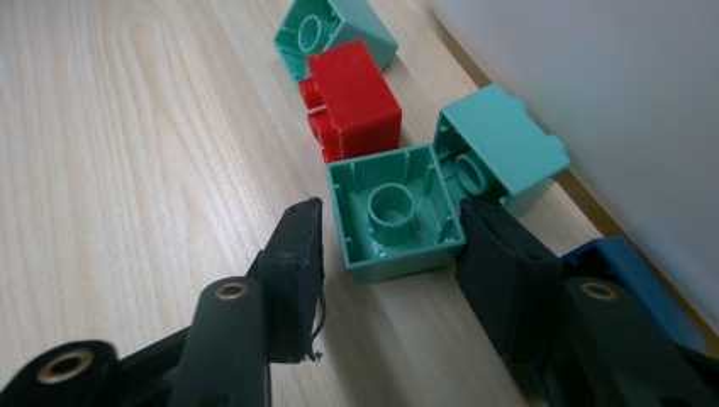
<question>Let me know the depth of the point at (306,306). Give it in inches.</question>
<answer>It's about 2.9 inches away.</answer>
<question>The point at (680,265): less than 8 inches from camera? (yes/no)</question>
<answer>yes</answer>
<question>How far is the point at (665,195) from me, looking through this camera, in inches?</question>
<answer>I'd say 3.3 inches.</answer>
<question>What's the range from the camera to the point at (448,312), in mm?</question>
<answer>The camera is 108 millimeters from the point at (448,312).</answer>
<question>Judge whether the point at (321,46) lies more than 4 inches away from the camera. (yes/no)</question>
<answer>yes</answer>
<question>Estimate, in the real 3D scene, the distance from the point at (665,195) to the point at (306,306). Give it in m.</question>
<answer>Around 0.085 meters, point to point.</answer>
